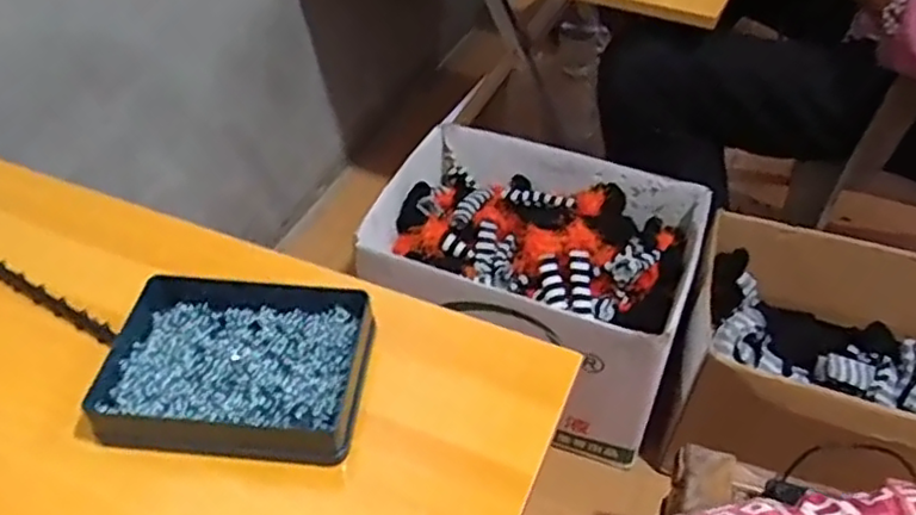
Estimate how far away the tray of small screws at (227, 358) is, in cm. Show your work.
Opposite edges: (104, 361), (363, 385)
Real size ≈ 15.9 cm
Size in the image = √((363 − 104)² + (385 − 361)²) = 260 px
Focal length ≈ 740 px
Depth = focal length × real size ÷ size in the image = 740 × 15.9 ÷ 260 = 45.3 cm
